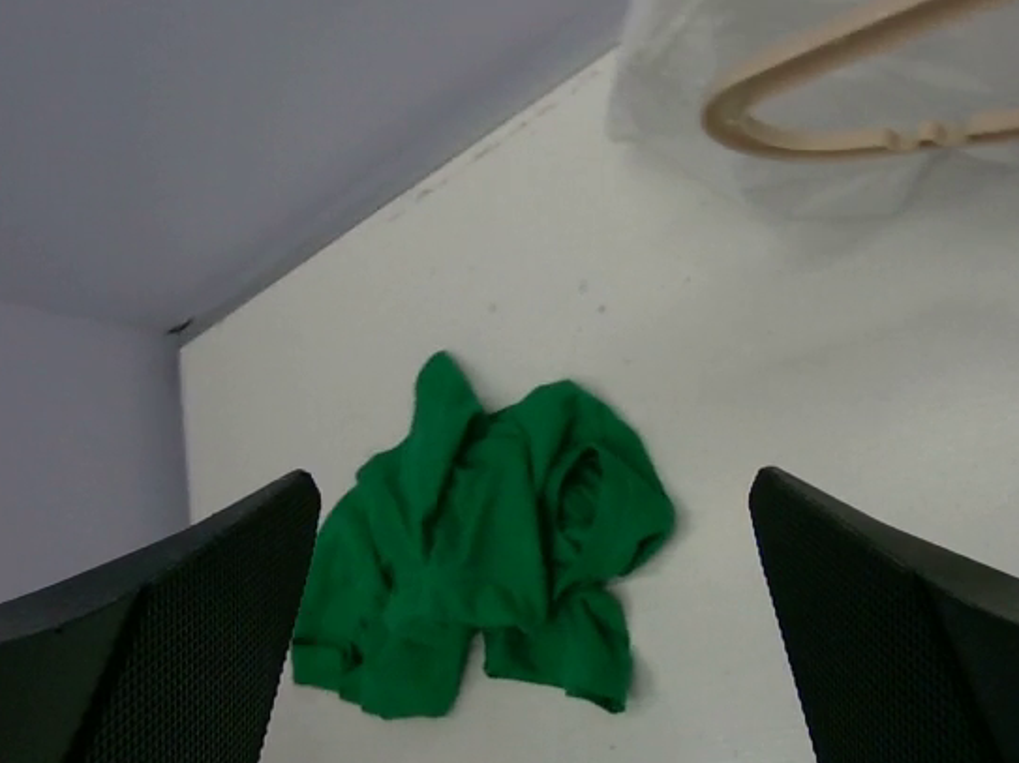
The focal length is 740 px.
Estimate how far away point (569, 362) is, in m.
0.578
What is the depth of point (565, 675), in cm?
49.6
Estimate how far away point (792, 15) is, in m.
0.238
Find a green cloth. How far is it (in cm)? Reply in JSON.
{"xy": [492, 525], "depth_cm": 52.4}
